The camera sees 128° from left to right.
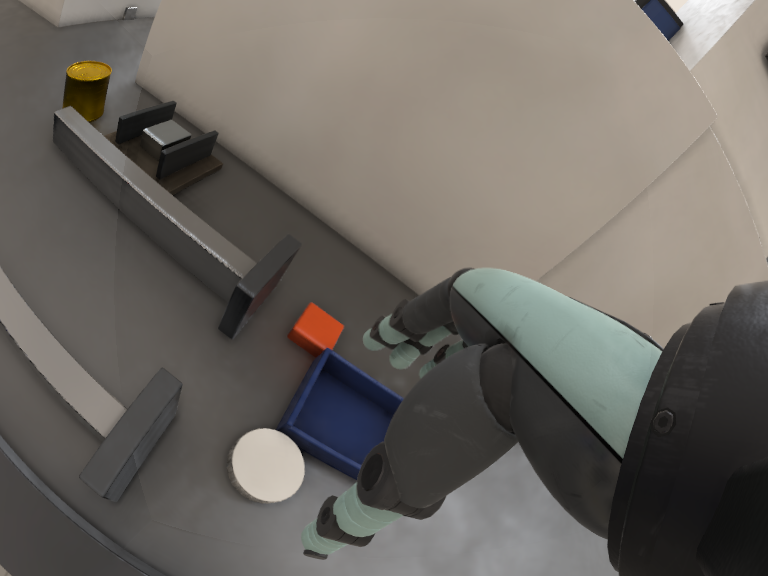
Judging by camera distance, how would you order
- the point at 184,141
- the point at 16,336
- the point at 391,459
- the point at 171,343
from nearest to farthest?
the point at 391,459 < the point at 16,336 < the point at 171,343 < the point at 184,141

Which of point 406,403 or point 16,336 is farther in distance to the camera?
point 16,336

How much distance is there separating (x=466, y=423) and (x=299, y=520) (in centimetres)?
27.5

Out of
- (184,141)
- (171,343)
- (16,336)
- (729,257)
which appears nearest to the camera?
(16,336)

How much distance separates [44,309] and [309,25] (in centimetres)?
45.8

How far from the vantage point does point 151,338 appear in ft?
0.90

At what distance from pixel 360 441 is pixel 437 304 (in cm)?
26.2

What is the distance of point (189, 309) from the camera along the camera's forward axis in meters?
0.32

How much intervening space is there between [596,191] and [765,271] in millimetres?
480

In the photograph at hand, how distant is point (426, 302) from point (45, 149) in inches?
20.91

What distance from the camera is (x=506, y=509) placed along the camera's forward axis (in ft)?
1.29

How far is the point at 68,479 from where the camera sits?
155 millimetres

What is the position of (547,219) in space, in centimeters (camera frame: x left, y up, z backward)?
(-22.9, 9.6, -43.8)

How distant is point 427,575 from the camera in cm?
27.7

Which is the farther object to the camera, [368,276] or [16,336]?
[368,276]

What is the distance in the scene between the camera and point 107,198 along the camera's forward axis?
0.31 meters

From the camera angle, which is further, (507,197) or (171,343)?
(507,197)

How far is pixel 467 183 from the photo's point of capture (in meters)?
0.44

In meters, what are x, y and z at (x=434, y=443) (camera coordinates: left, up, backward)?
(-0.012, -0.036, -0.074)

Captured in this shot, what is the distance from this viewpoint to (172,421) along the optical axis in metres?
0.24

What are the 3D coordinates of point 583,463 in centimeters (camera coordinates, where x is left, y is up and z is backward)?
(-3.3, -2.9, -4.4)

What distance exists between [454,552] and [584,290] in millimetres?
464

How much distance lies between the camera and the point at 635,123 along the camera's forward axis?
0.32m
